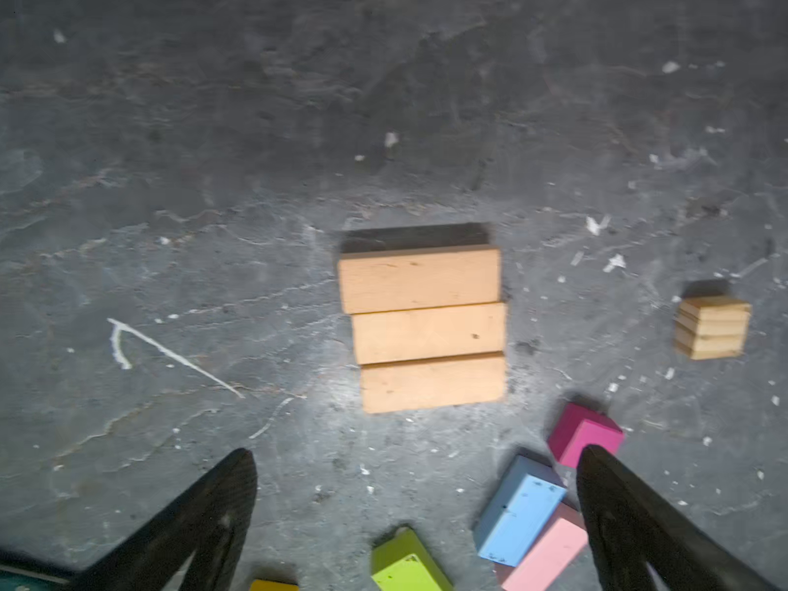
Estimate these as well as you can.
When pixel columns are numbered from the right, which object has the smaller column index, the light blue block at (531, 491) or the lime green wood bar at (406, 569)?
the light blue block
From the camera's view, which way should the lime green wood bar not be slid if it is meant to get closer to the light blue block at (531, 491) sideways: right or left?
left
